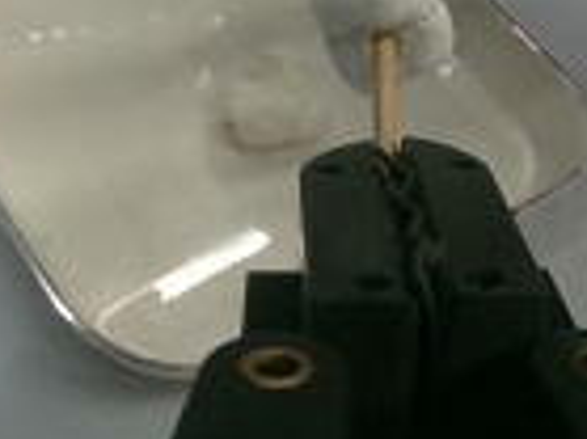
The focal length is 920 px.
| the spot at x=517, y=293 z-depth (inches) | 3.1 |
| the spot at x=424, y=251 z-depth (inches) | 3.5 |
| the spot at x=99, y=377 z-depth (inches) | 7.4 |
| the spot at x=272, y=259 z-depth (inches) | 8.3 |
| the spot at x=166, y=44 z-depth (inches) | 9.5 |
| the spot at x=504, y=272 z-depth (inches) | 3.3 |
| Euclidean the spot at x=272, y=259–the spot at x=504, y=272 (inches) | 5.1 |
| the spot at x=217, y=293 depth value (inches) | 8.0 |
